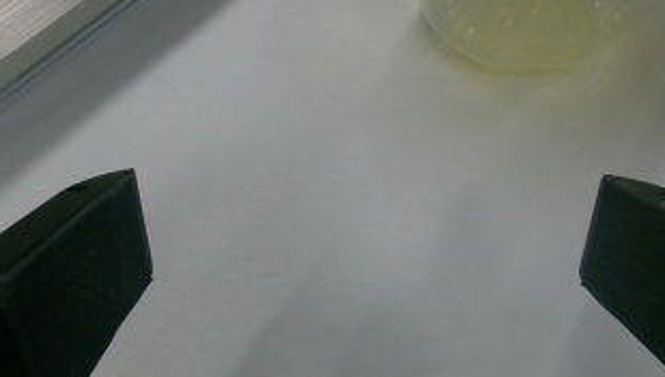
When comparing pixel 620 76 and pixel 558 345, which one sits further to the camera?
pixel 620 76

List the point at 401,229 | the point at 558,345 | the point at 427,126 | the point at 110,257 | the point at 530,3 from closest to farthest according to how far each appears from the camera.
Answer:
the point at 110,257, the point at 558,345, the point at 401,229, the point at 427,126, the point at 530,3

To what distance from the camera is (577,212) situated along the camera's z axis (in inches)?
5.93

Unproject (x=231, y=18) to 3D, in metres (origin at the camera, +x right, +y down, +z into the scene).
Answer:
(-0.046, -0.077, 0.213)

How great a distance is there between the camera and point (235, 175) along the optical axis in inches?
6.63

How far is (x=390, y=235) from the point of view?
15.1 cm

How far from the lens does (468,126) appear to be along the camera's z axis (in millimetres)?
172

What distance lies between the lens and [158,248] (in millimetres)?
155

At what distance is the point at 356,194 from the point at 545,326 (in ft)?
0.232

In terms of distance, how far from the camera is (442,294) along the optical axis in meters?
0.140

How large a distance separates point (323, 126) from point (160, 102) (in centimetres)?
6.9

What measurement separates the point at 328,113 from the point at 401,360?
94 millimetres

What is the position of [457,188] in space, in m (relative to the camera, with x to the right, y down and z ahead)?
(0.042, 0.000, 0.158)

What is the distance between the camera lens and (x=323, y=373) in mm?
131

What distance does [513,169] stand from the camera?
0.527 feet

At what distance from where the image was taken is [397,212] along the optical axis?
0.156 m

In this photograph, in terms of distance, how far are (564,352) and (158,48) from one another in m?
0.194

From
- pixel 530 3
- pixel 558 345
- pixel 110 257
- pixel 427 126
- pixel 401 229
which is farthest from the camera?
pixel 530 3

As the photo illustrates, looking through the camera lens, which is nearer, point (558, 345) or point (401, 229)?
point (558, 345)

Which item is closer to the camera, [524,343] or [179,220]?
[524,343]

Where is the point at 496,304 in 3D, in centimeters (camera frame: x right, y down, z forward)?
(4.8, 3.4, 13.7)

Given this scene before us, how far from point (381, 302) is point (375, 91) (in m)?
0.084

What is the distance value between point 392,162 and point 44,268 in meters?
0.121
